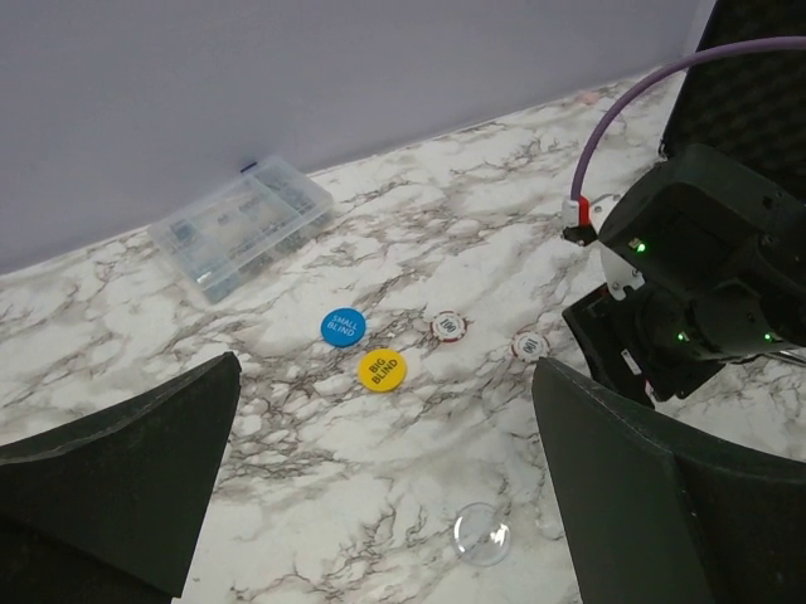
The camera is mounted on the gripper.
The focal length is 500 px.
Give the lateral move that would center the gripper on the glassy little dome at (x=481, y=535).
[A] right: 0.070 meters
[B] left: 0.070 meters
A
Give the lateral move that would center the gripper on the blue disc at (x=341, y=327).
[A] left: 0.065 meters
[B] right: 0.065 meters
A
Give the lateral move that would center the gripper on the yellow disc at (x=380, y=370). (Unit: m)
Left: 0.020 meters
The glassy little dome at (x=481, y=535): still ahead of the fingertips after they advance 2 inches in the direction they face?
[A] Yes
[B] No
B
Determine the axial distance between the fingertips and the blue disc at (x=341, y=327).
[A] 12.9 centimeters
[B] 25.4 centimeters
B
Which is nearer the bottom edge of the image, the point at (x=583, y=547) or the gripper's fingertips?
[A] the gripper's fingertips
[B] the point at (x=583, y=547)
B
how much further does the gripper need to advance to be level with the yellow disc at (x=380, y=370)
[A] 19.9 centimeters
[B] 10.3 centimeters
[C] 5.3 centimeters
A
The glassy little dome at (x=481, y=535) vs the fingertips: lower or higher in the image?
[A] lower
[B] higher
A
